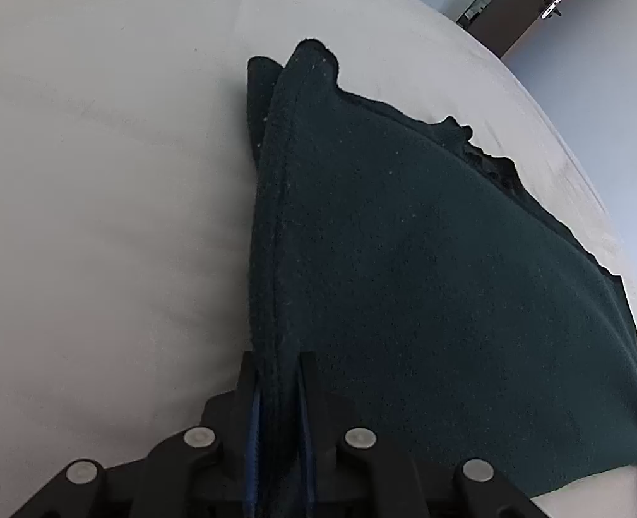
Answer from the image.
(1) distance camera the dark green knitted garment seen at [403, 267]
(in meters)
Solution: Close to 0.173 metres.
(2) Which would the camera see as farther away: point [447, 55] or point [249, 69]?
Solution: Point [447, 55], I'd say.
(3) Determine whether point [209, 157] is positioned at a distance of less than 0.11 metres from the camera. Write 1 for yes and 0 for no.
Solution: 0
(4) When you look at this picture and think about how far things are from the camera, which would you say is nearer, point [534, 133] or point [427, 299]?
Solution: Point [427, 299] is nearer the lens.
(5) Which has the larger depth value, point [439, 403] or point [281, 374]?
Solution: Point [439, 403] is the farther one.
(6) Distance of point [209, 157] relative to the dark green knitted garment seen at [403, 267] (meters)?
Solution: Close to 0.101 metres.
